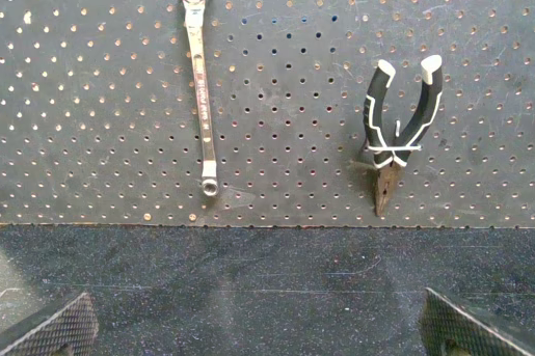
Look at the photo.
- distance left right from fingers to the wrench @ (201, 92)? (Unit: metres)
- 0.060 m left
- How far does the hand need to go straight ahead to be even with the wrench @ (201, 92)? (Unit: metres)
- approx. 0.245 m
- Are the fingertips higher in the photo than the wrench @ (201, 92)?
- no
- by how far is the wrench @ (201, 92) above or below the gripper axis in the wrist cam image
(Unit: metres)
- 0.013 m up
